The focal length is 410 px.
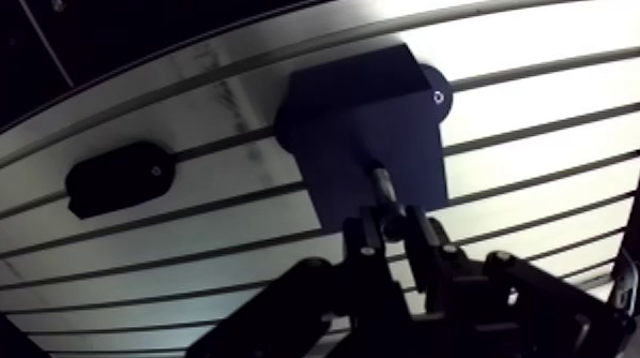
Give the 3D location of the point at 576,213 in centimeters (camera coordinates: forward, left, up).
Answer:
(32.9, -24.0, -3.2)

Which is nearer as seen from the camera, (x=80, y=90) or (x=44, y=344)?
(x=80, y=90)

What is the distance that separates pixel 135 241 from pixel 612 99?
1.382ft

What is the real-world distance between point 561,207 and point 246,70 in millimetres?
288

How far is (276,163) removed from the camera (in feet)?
0.961

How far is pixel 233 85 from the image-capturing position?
25.6 cm

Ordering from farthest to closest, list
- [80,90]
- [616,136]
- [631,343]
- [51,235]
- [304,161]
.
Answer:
[631,343], [51,235], [616,136], [80,90], [304,161]

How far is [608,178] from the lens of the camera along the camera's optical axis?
303 millimetres

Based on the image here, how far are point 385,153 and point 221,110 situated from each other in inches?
4.79

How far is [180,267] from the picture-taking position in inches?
14.23

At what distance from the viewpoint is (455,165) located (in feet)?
0.970

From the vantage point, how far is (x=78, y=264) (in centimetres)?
36.3

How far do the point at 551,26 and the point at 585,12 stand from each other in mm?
31

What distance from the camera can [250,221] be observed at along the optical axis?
0.327 metres

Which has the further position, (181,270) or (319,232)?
(181,270)

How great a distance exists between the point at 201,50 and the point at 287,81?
5.8 cm

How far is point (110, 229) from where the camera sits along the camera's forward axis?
0.338 metres

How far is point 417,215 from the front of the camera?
0.165 metres

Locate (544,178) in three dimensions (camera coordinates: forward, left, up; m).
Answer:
(0.307, -0.188, 0.001)

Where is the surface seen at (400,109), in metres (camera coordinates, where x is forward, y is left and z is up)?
(0.191, -0.038, 0.033)

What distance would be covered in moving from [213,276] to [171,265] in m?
0.041

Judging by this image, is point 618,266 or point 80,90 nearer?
point 80,90

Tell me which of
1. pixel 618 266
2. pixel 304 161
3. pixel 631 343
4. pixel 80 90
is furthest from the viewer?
pixel 631 343
